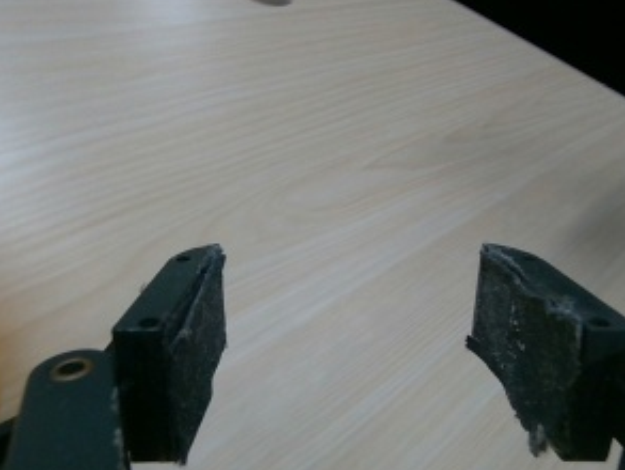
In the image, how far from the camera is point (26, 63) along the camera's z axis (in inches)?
12.74

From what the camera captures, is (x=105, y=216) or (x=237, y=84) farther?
(x=237, y=84)

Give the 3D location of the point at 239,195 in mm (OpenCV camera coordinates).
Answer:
(-42, -23, 271)

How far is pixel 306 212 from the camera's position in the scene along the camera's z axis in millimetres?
273

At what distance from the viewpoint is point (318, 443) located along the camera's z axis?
182 millimetres

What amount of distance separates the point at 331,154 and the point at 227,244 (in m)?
0.112

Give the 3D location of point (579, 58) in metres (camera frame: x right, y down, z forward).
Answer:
(0.384, -0.253, 0.665)

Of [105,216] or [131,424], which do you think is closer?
[131,424]

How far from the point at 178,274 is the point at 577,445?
0.238 ft

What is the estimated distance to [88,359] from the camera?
67 mm

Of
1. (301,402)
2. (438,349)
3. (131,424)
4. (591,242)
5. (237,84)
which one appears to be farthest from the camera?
(237,84)

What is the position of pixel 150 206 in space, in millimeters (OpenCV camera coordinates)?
(-88, -16, 251)

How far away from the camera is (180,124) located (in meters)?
0.309

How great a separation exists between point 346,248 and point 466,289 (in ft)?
0.230

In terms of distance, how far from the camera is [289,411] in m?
0.188

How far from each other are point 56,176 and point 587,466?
0.976 ft

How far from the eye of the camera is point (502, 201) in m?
0.322

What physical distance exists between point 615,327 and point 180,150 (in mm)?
265

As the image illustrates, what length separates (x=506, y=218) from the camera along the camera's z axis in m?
0.311

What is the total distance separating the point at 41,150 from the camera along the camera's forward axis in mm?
265

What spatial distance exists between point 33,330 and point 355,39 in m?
0.397

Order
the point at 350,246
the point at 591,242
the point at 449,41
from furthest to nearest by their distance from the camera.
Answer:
the point at 449,41 > the point at 591,242 > the point at 350,246

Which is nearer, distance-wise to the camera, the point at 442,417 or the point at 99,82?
the point at 442,417
